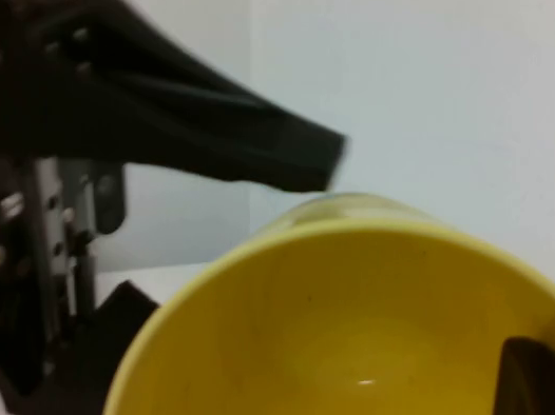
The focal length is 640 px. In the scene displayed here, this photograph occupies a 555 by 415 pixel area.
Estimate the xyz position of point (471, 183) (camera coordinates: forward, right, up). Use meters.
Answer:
(0.640, 0.195, 0.024)

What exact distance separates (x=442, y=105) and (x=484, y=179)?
0.289 ft

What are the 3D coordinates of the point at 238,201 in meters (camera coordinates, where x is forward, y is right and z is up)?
(0.949, -0.057, 0.009)

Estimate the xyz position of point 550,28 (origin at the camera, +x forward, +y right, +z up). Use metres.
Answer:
(0.553, 0.237, 0.156)

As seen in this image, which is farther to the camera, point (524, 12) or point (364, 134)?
point (364, 134)

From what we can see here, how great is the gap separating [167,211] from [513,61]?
1.677ft

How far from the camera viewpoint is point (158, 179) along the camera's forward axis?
883 millimetres

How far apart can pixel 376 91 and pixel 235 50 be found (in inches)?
9.65

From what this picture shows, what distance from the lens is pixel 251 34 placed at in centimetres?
87.0

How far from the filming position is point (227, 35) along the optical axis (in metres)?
0.864

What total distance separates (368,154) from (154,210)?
1.069 ft

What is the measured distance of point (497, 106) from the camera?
1.981 ft

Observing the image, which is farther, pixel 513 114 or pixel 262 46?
pixel 262 46

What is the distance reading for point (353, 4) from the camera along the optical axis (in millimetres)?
722

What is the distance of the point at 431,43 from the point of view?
2.137 feet

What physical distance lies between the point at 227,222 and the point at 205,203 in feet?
0.160

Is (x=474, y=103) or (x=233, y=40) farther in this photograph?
(x=233, y=40)

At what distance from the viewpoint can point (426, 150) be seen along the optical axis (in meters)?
0.676

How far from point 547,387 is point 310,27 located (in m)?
0.731

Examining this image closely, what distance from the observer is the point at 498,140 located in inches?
23.96

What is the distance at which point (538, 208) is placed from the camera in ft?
1.926
